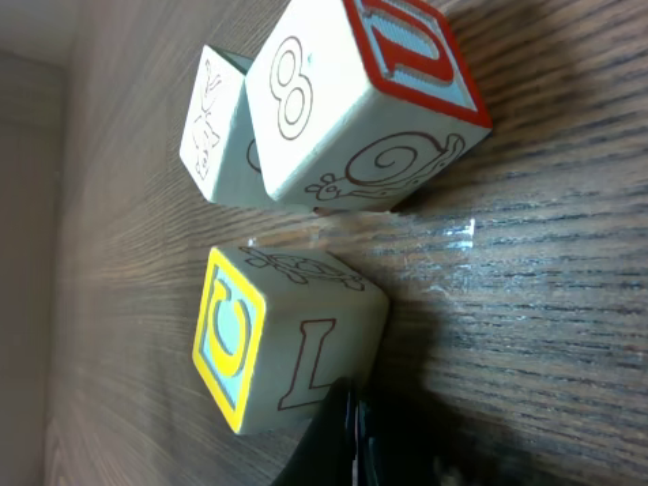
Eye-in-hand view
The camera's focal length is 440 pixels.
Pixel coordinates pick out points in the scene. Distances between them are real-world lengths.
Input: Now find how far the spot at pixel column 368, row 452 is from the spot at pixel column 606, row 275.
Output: about 4.4 cm
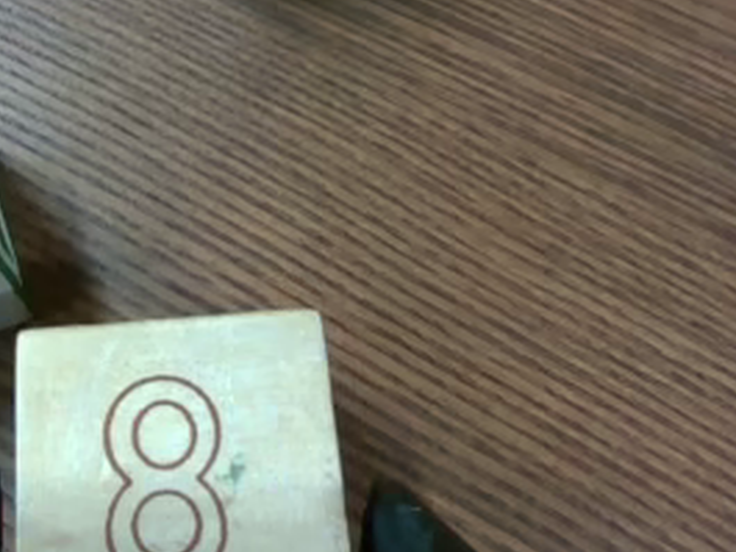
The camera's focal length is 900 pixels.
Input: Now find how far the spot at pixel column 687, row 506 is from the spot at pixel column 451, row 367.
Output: about 3.1 cm
